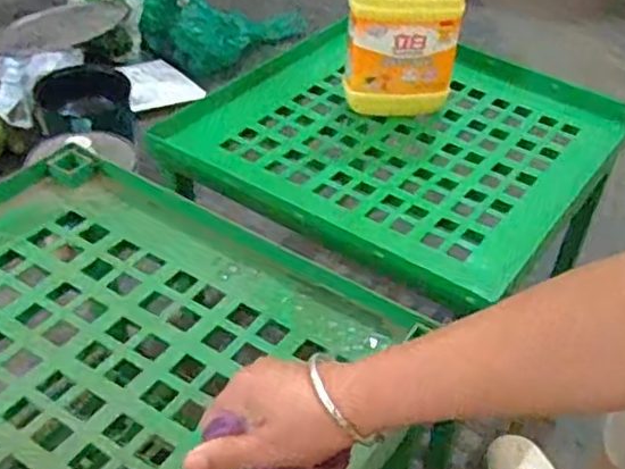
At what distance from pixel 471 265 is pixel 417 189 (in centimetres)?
15.2

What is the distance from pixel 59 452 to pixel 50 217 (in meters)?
0.285

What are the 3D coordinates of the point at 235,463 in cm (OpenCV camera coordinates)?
(-4.4, 13.6, 42.0)

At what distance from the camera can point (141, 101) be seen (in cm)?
147.3

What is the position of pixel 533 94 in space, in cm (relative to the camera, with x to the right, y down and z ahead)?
(32.2, -20.0, 103.0)

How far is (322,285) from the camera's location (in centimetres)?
69.9

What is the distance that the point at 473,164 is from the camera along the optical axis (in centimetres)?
93.0

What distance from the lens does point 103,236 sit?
761 mm

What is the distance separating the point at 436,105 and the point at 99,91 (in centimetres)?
71.0

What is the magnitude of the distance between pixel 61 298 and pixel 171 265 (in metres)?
0.105

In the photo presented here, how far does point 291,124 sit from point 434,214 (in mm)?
251

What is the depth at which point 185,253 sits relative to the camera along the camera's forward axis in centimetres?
74.1

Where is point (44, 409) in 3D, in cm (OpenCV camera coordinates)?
(-21.7, 14.4, 59.6)

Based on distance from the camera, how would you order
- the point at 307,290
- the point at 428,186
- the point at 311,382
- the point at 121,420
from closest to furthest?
the point at 311,382, the point at 121,420, the point at 307,290, the point at 428,186

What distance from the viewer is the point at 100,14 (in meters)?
1.581

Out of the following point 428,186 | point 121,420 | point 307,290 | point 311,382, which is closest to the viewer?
point 311,382

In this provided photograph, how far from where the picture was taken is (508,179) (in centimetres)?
90.6

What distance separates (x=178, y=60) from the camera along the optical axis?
1.658 metres

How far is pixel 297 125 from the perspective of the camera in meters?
0.983

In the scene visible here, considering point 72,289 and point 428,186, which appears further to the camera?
point 428,186

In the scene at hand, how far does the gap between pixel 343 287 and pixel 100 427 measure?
0.251 m
